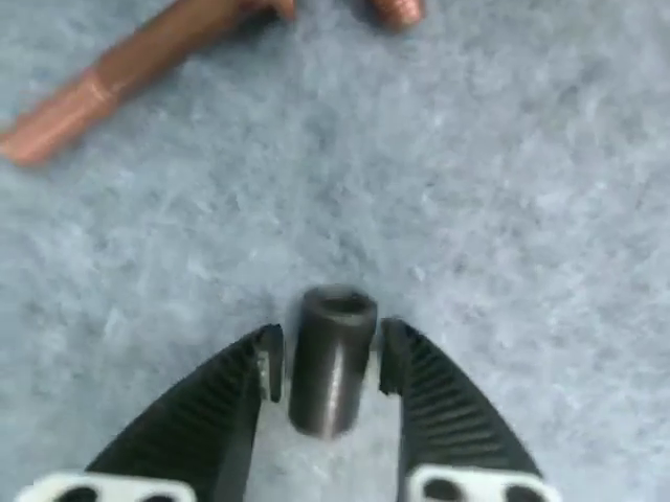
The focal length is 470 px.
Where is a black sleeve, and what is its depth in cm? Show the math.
Position in the image: (333, 361)
Opposite edges: (320, 437), (343, 286)
Size in pixels = sqrt((343 - 320)^2 + (437 - 286)^2) = 153 px
Physical size: about 3.7 cm
Distance = focal length * physical size / size in pixels = 470 * 3.7 / 153 = 11.4 cm
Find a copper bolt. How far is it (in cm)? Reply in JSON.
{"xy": [136, 59], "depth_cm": 8.8}
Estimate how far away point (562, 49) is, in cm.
9.0
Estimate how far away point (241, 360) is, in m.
0.105
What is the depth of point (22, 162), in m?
0.098
